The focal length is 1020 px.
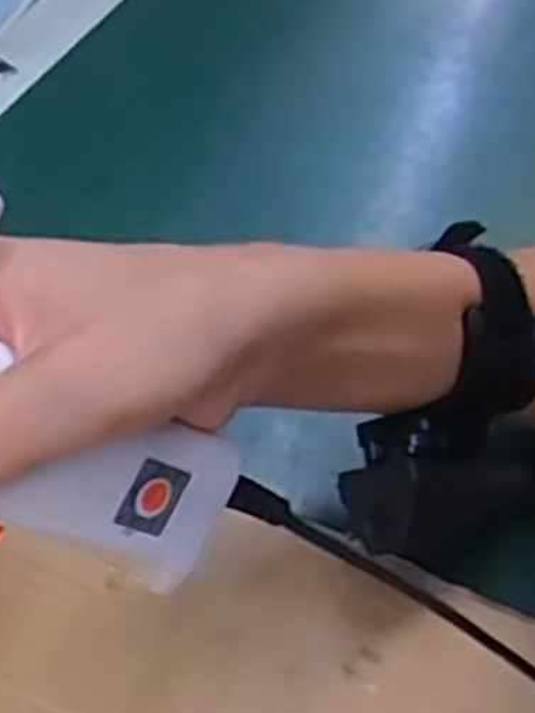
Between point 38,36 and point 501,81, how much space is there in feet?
0.988

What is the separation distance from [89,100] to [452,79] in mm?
234

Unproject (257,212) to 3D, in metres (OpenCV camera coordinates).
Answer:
(-0.006, -0.081, 0.572)

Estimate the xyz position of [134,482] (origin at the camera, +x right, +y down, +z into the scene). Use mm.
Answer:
(-35, 33, 273)

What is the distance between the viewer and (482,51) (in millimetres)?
687

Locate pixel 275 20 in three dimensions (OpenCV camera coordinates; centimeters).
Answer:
(0.5, -21.1, 63.2)

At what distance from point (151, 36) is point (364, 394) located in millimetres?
357

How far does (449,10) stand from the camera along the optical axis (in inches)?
27.63

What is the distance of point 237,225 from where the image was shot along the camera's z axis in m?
0.574

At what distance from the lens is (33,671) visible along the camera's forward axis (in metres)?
0.331

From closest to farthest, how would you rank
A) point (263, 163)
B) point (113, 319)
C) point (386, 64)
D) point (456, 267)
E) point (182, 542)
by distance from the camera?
point (113, 319), point (182, 542), point (456, 267), point (263, 163), point (386, 64)

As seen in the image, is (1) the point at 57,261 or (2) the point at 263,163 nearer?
(1) the point at 57,261

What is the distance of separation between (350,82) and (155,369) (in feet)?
1.356

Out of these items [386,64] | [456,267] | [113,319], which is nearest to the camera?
[113,319]

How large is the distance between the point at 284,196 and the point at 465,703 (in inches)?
12.06

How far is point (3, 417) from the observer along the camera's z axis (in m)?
0.217

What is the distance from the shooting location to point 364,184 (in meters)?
0.554

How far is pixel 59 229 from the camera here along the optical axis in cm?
57.4

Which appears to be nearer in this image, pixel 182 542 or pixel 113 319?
pixel 113 319

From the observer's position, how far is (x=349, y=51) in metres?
0.620

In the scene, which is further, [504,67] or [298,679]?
[504,67]

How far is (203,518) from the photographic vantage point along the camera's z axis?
0.293m

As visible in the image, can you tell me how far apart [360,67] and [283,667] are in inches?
15.47
